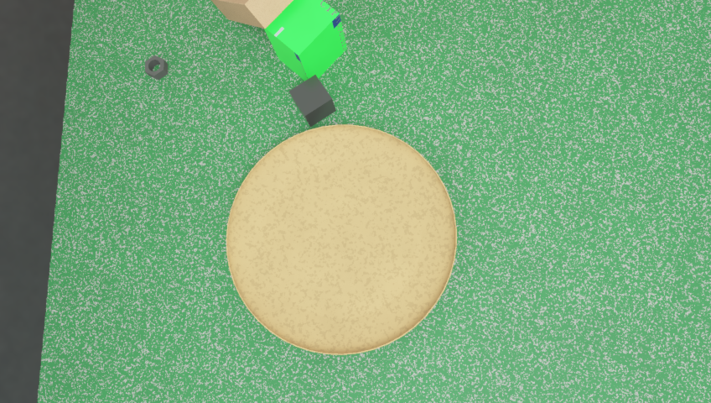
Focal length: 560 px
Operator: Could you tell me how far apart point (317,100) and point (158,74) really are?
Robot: 22.6 cm.
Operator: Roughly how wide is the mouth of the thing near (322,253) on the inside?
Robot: 26.9 cm.
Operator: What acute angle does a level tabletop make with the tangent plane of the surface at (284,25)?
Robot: 0 deg.
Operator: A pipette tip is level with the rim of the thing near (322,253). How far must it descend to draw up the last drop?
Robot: 2.2 cm.
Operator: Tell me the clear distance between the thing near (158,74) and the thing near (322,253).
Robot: 18.9 cm.
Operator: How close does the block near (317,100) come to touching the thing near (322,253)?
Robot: 1.3 cm.
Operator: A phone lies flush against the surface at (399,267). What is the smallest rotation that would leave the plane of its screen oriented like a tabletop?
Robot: 0 deg.
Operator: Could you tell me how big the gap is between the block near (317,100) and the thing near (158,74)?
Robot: 18.0 cm.
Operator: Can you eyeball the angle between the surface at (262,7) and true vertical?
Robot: 42 deg.
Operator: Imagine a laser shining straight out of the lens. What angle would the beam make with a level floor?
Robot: 76 deg.
